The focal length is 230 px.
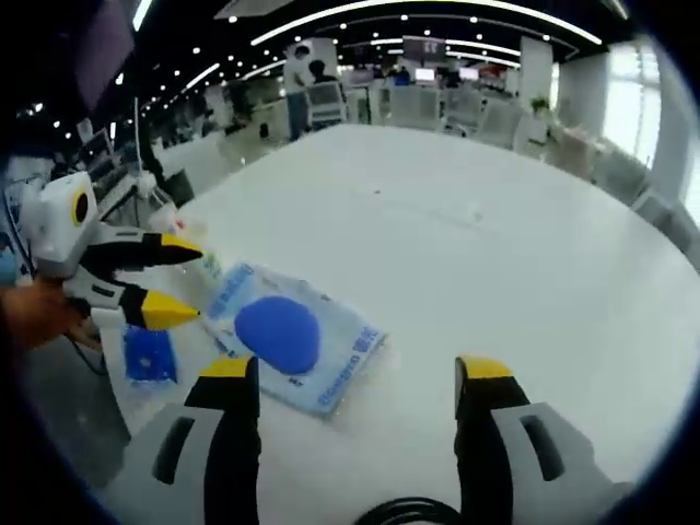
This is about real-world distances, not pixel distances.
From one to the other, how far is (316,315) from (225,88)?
588.1 cm

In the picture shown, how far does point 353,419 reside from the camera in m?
0.171

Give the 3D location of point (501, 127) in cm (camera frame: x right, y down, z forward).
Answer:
(124.8, -111.2, 144.5)

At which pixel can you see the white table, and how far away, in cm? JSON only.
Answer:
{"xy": [470, 219], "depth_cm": 36.4}

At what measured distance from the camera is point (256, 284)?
27.7 centimetres

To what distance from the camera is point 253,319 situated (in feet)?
0.793

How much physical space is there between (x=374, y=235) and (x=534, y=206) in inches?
14.81

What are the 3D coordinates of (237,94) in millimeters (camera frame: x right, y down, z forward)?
(-2604, -3663, 3742)

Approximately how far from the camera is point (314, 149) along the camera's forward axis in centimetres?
71.1

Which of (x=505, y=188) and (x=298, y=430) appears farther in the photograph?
(x=505, y=188)

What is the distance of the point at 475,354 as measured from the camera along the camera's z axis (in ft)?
0.659

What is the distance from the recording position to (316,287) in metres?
0.288

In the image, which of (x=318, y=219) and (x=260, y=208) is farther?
(x=260, y=208)

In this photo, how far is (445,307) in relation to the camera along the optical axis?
24.8cm

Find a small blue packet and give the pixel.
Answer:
(148, 356)

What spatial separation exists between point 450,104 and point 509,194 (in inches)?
97.26

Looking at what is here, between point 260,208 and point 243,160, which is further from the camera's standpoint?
point 243,160

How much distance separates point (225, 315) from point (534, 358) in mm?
366

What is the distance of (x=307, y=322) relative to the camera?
23.7cm
